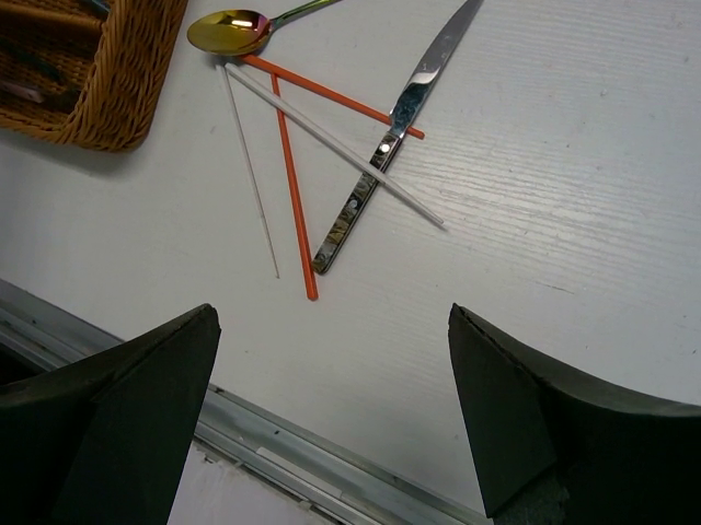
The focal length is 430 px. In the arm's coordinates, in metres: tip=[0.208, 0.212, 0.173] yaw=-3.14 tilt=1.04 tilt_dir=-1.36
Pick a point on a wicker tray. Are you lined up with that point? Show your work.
Wicker tray: at (115, 59)
Spot straight below the gripper: (420, 318)
Error right in the image ≈ -0.233 m
Error up in the image ≈ 0.204 m
Image right, in the arm's axes = (cos(yaw), sin(yaw)) = (cos(-3.14), sin(-3.14)) = (-1.000, -0.002)
Image up, in the arm's axes = (-sin(yaw), cos(yaw)) = (0.002, -1.000)
Move = error right · image right + error up · image up = -0.233 · (-1.000, -0.002) + 0.204 · (0.002, -1.000) = (0.233, -0.204) m
Target = tip + move = (0.208, 0.212) + (0.233, -0.204) = (0.441, 0.008) m
Distance to move = √(0.233² + (-0.204)²) = 0.310 m
Lined up (within 0.02 m)? 0.310 ≥ 0.02, so no
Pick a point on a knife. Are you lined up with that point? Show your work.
Knife: at (424, 77)
Spot straight below the gripper: (420, 318)
Error right in the image ≈ 0.006 m
Error up in the image ≈ 0.173 m
Image right, in the arm's axes = (cos(yaw), sin(yaw)) = (cos(-3.14), sin(-3.14)) = (-1.000, -0.002)
Image up, in the arm's axes = (-sin(yaw), cos(yaw)) = (0.002, -1.000)
Move = error right · image right + error up · image up = 0.006 · (-1.000, -0.002) + 0.173 · (0.002, -1.000) = (-0.006, -0.173) m
Target = tip + move = (0.208, 0.212) + (-0.006, -0.173) = (0.202, 0.039) m
Distance to move = √((-0.006)² + (-0.173)²) = 0.173 m
Lined up (within 0.02 m)? 0.173 ≥ 0.02, so no
